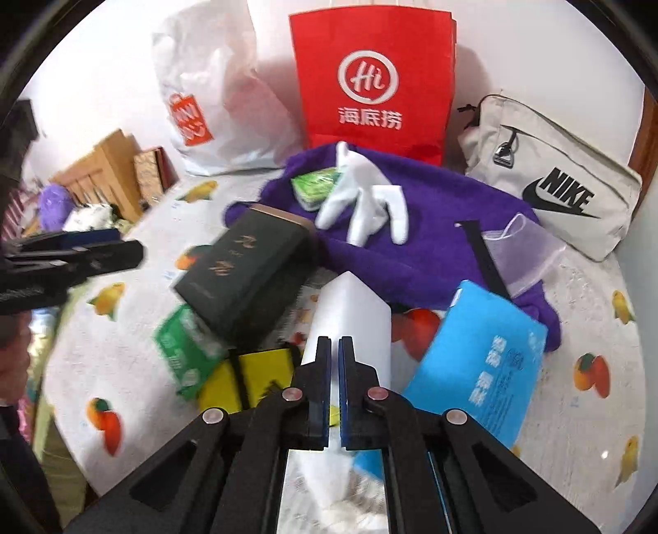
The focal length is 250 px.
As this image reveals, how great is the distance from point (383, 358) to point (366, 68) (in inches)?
13.81

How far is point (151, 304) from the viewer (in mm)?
251

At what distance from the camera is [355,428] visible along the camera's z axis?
68 millimetres

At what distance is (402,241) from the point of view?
10.48 inches

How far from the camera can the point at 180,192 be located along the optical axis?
15.72 inches

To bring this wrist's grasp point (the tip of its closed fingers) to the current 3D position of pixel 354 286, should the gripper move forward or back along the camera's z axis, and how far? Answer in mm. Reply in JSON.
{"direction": "forward", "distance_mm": 38}

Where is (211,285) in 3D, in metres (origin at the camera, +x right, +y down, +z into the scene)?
(-0.096, 0.005, 0.182)

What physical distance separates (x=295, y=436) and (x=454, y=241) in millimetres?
273

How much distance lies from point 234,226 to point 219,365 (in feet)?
0.42

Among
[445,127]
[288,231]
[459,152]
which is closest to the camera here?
[288,231]

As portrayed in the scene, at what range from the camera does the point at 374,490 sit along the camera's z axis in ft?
0.45

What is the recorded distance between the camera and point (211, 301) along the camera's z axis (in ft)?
0.57

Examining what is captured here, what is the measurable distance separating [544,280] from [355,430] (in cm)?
30.8

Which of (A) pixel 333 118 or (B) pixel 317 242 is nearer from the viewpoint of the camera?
(B) pixel 317 242

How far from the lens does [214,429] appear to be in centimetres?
5.8

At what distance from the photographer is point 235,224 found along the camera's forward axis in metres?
0.23

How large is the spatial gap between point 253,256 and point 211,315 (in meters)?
0.06

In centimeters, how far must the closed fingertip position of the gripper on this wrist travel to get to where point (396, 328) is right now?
10.6

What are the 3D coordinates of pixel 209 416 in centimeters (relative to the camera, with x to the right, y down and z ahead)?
(-3.8, 4.2, 6.2)

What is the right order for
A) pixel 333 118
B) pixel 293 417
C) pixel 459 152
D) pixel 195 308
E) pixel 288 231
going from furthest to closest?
pixel 459 152 > pixel 333 118 > pixel 288 231 > pixel 195 308 > pixel 293 417

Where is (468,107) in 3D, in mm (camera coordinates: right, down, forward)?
(240, -307, 328)

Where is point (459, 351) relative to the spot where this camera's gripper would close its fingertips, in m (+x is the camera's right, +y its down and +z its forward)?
(0.079, 0.010, 0.014)

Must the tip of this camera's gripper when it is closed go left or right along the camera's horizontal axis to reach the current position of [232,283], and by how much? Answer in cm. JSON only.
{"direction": "left", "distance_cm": 7.8}

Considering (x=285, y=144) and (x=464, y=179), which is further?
(x=285, y=144)

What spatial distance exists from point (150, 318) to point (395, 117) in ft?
1.36

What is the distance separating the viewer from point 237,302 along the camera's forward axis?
0.17m

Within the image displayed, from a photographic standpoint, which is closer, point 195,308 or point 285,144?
point 195,308
